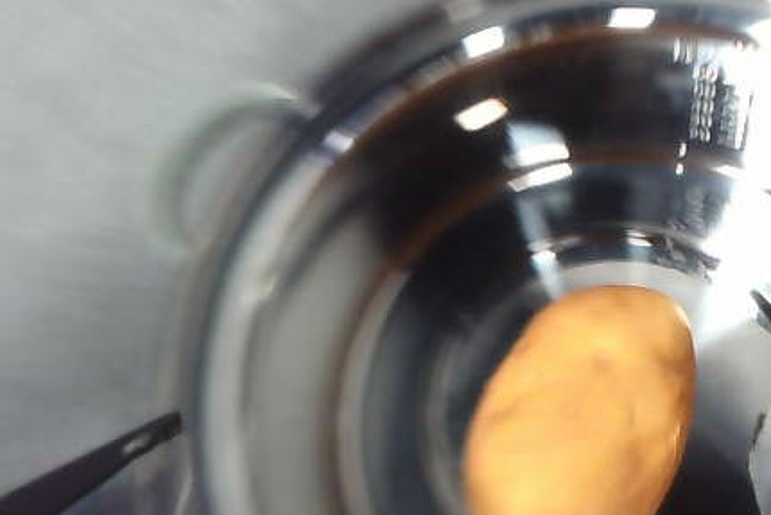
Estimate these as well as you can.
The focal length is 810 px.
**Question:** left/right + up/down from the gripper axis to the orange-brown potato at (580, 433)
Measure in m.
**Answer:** Move 0.029 m right and 0.045 m down.

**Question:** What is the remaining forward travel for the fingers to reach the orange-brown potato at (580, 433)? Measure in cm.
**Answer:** About 7.2 cm.

